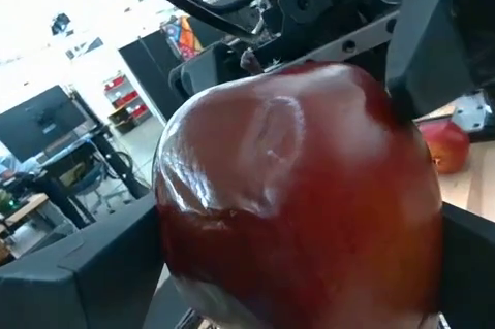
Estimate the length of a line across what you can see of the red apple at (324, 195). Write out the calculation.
Physical size ≈ 6.8 cm
Opposite edges: (156, 195), (439, 195)
Apparent size = 439 - 156 = 283 px
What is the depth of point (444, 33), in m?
0.086
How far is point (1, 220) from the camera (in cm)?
233.9
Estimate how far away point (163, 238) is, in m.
0.086
